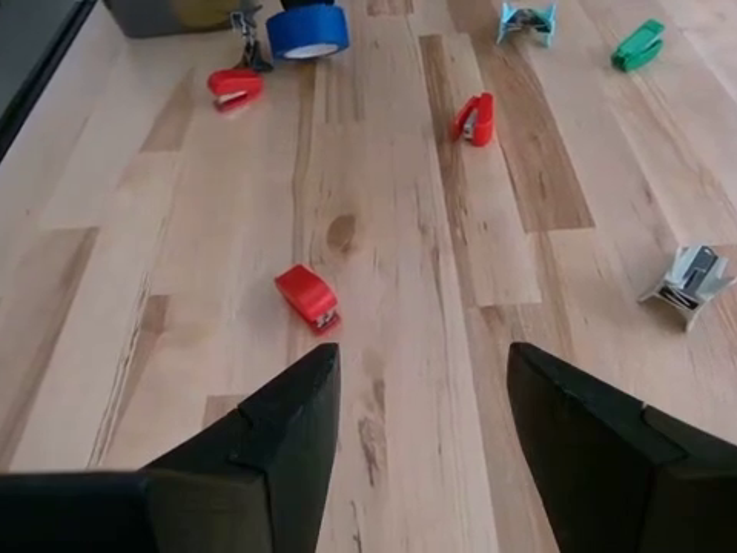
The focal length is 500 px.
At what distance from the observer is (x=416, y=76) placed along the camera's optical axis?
396mm

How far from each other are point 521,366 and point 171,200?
29.4cm

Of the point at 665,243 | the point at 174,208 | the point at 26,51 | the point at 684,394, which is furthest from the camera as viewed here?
the point at 26,51

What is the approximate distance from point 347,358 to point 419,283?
60mm

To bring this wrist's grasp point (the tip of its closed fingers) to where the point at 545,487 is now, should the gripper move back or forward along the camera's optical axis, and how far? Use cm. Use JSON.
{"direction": "back", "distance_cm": 2.2}

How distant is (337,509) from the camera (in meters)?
0.214

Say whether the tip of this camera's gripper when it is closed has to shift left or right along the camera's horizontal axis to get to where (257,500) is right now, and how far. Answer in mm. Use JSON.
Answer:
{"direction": "left", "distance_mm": 27}

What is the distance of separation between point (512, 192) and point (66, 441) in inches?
11.07

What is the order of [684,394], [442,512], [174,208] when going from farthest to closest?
1. [174,208]
2. [684,394]
3. [442,512]

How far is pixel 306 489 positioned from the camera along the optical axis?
7.7 centimetres

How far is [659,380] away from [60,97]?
0.474 metres

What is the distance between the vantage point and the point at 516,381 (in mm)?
99

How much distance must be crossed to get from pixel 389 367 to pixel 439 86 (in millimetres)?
240

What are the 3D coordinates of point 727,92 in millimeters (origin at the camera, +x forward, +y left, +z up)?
(358, -267, 137)

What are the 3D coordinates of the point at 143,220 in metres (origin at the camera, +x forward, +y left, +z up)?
(0.323, 0.144, 0.036)

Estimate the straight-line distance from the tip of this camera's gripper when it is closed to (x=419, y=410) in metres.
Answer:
0.137

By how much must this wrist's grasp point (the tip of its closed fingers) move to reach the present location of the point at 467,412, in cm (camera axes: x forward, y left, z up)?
(12.6, -3.3, -4.6)

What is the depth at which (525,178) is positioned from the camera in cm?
32.2

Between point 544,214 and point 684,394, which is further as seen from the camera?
point 544,214

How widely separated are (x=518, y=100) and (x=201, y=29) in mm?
291

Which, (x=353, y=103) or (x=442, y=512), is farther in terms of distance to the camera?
(x=353, y=103)

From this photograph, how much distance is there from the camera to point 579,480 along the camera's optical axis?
0.075 metres

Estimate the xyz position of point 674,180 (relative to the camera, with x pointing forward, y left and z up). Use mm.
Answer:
(311, -197, 62)

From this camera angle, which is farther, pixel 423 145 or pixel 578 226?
pixel 423 145

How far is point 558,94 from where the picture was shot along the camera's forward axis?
0.371m

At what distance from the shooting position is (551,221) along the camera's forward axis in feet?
0.979

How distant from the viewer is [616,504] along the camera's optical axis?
2.57 inches
